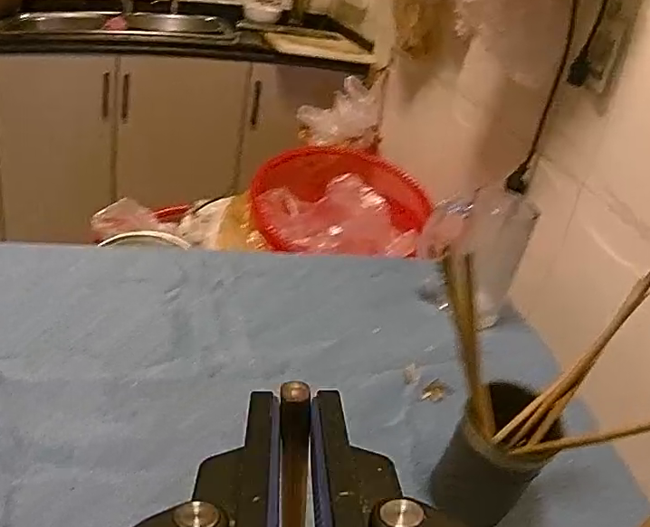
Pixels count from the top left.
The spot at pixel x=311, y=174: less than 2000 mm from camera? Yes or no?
Yes.
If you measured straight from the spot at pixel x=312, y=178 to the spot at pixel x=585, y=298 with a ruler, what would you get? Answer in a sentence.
They're about 568 mm apart.
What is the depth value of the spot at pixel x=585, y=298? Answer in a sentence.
It's 708 mm away.
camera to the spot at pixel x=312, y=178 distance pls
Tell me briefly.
Close to 1070 mm.
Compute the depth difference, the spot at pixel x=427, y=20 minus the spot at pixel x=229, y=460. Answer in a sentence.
It's 997 mm farther away.
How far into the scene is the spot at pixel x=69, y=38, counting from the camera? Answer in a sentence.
It's roughly 1299 mm from the lens.
